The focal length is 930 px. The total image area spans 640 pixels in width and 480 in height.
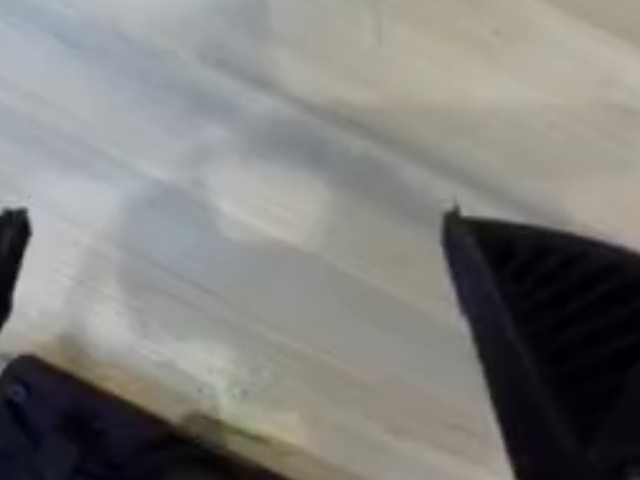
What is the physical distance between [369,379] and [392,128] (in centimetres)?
11.5

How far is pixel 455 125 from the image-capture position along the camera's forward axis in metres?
0.42

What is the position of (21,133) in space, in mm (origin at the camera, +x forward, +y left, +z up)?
(401, 133, 47)

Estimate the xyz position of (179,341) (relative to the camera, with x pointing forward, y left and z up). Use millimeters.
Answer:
(424, 64, -46)

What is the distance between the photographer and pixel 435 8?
0.41m

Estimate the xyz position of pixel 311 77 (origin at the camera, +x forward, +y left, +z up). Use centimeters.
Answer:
(40.8, 0.4, 7.2)

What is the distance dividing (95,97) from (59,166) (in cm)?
3.5

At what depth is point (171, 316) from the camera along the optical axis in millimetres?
421

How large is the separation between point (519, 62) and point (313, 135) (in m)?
0.10

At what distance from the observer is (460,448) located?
44.4 centimetres

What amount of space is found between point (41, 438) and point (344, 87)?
8.10 inches

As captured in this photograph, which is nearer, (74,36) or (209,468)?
(74,36)

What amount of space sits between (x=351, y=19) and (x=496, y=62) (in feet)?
0.22

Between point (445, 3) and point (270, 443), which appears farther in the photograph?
point (270, 443)

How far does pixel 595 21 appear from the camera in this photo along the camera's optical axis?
41.4 centimetres

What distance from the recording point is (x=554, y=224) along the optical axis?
42.9 cm

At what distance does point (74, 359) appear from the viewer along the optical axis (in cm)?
42.1

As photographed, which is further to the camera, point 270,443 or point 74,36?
point 270,443

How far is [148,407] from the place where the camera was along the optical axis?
1.405 ft

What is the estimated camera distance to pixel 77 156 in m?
0.41

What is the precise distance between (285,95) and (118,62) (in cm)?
7.6
